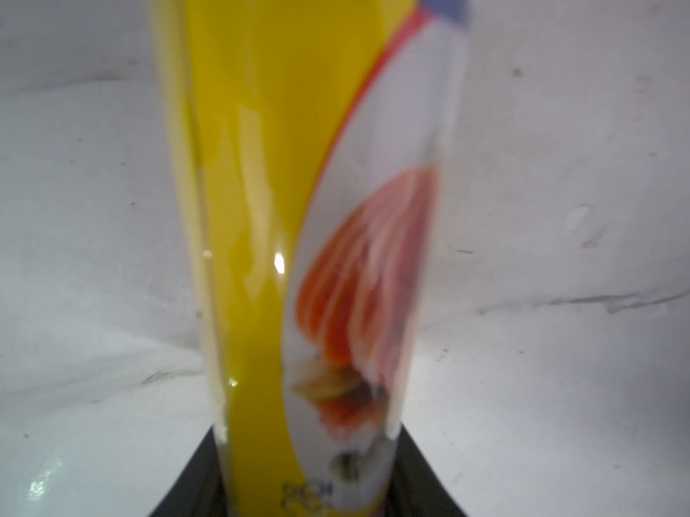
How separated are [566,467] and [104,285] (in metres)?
0.21

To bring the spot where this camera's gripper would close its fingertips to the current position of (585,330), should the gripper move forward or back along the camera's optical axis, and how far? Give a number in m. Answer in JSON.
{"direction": "forward", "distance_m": 0.026}

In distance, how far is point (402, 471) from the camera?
0.07m

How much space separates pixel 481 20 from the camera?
0.08 meters

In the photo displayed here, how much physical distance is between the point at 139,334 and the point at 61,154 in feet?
0.19

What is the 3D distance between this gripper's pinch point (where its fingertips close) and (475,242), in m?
0.08

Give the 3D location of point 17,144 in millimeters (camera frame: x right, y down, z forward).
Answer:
(-92, -30, 71)

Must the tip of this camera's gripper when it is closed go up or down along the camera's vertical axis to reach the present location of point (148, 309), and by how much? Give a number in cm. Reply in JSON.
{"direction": "up", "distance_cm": 3.3}

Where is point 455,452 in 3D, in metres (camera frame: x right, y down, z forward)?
(0.048, 0.081, 0.137)

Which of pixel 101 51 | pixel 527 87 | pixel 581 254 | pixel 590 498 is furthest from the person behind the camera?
pixel 590 498

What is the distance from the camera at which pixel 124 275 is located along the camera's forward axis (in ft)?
0.29

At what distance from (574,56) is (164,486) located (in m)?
0.21

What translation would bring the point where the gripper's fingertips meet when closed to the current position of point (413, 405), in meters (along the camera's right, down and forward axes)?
(0.038, 0.007, 0.029)

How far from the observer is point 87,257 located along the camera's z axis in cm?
8.4

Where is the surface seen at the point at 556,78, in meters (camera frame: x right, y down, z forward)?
(0.059, -0.048, 0.088)

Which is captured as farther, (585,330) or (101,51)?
(585,330)

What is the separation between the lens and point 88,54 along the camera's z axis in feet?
0.22

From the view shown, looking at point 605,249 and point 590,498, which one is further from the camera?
point 590,498

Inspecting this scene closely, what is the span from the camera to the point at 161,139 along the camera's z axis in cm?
7.7

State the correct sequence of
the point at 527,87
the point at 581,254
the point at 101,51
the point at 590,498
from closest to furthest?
the point at 101,51 < the point at 527,87 < the point at 581,254 < the point at 590,498

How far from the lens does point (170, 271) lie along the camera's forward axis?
9.0 centimetres

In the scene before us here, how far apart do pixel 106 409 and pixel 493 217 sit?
154 mm

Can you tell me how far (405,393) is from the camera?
0.394 ft

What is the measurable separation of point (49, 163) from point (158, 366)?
0.231 ft

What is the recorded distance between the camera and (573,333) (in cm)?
12.1

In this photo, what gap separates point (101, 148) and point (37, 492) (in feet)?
0.47

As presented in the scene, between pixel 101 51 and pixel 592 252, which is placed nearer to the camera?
pixel 101 51
